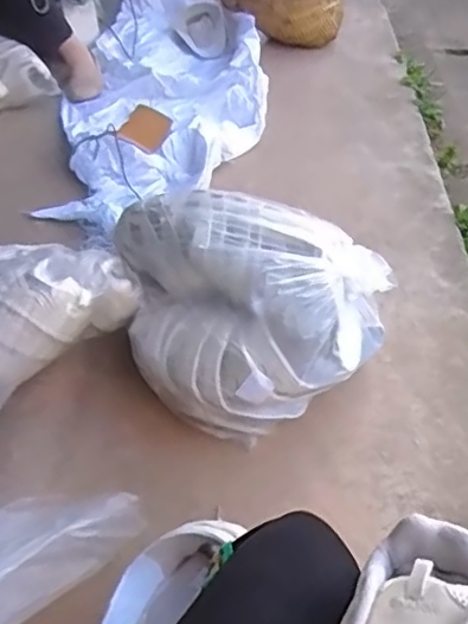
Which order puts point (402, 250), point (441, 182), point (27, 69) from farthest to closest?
point (27, 69), point (441, 182), point (402, 250)

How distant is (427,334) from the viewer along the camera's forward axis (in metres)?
1.143

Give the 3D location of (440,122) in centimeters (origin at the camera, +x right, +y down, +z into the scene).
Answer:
(54.5, -50.1, 170.4)

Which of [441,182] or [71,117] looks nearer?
[441,182]

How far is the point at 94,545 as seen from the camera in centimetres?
84.5

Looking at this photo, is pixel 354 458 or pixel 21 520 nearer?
pixel 21 520

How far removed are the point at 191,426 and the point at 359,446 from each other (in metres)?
0.248

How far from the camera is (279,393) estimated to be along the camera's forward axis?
89.2 cm

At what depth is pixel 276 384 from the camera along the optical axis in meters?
0.878

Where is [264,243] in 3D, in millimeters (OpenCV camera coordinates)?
(45, -98, 948)

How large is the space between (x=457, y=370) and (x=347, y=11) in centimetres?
153.0

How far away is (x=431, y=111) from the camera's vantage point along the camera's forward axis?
1.746m

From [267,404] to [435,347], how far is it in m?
0.360

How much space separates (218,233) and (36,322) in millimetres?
273

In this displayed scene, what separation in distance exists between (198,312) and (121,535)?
11.95 inches

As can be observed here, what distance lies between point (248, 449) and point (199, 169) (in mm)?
692

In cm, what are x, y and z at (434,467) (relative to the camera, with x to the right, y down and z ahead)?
(28.3, 21.9, 93.5)

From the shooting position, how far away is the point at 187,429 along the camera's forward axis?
40.07 inches

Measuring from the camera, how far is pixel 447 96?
5.844ft

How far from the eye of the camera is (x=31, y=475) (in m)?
1.008

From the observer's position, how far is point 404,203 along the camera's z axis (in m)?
1.412

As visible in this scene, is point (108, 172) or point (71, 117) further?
point (71, 117)

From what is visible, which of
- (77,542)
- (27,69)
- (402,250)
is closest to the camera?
(77,542)
